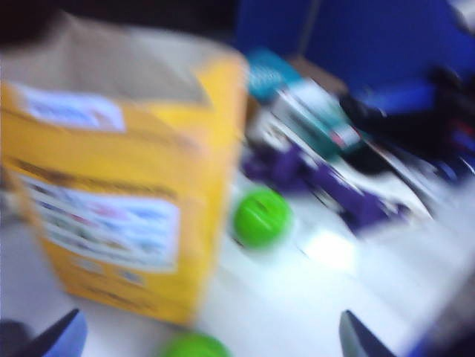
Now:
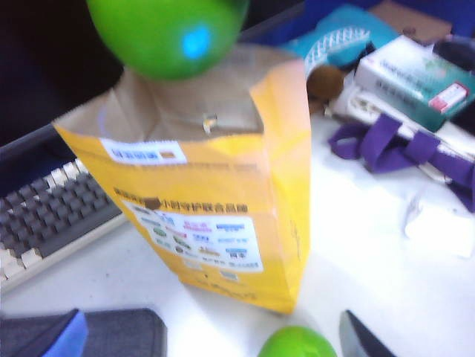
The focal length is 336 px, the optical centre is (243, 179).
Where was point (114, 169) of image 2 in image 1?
[26, 132]
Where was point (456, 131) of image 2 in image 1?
[348, 167]
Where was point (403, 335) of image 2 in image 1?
[299, 346]
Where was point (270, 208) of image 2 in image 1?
[201, 196]
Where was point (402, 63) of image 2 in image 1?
[311, 102]
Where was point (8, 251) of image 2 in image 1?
out of view
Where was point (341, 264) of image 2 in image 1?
[246, 278]
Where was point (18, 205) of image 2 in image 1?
out of view
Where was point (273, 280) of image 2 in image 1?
[184, 284]
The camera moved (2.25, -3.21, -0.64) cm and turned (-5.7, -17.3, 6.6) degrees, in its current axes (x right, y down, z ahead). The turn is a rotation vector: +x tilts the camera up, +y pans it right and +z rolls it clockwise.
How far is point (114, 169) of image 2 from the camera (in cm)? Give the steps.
Match in image 1: (26, 132)
Lens distortion: small
Without the rotation = (26, 132) rotated by (5.7, 17.3, -6.6) degrees = (142, 123)
Parallax in y = 123 − 169 = -46 px
Pixels from centre = 123 − 179 = -56 px
Depth = (focal length × move down − pixels from centre × move ahead) ÷ parallax = (336 × (-3.21) − (-56) × (-0.64)) ÷ (-46) = (-1078.56 − 35.84) ÷ (-46) = -1114.4 ÷ (-46) = 24.2 cm
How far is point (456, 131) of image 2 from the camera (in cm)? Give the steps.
Match in image 1: (348, 167)
Lens distortion: small
Without the rotation = (348, 167) rotated by (5.7, 17.3, -6.6) degrees = (472, 108)
Parallax in y = 108 − 131 = -23 px
Pixels from centre = 108 − 179 = -71 px
Depth = (focal length × move down − pixels from centre × move ahead) ÷ parallax = (336 × (-3.21) − (-71) × (-0.64)) ÷ (-23) = (-1078.56 − 45.44) ÷ (-23) = -1124 ÷ (-23) = 48.9 cm
